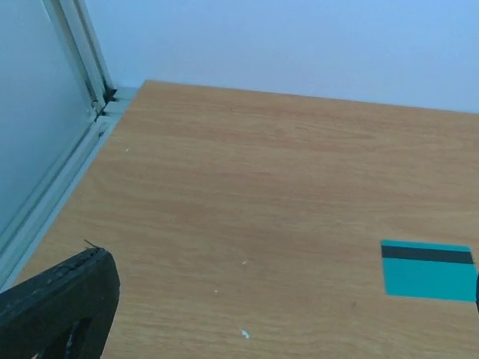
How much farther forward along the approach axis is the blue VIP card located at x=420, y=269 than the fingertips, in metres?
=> 0.191 m
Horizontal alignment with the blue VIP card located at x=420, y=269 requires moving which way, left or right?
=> right
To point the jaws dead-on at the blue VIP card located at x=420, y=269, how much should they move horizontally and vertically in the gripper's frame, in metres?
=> 0.109 m to the right and 0.188 m down
